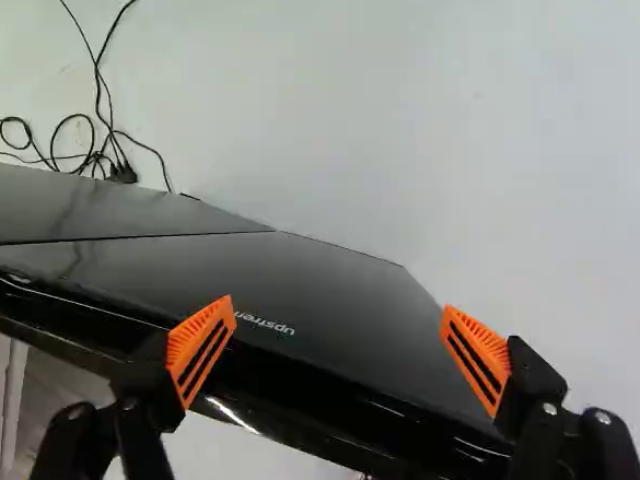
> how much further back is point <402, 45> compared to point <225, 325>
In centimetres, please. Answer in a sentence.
Point <402, 45> is farther by 71.9 cm.
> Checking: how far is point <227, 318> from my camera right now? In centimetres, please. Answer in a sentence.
It's roughly 17.1 cm from the lens.
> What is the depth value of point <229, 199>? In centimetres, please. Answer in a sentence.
The camera is 102.9 cm from point <229, 199>.
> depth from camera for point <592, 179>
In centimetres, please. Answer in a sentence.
That's 78.2 cm.
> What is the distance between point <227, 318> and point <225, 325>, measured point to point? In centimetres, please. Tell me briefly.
Close to 0.4 cm.
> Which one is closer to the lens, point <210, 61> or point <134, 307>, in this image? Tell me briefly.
Point <134, 307>, I think.
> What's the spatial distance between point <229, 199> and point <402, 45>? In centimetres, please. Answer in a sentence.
I get 81.1 cm.
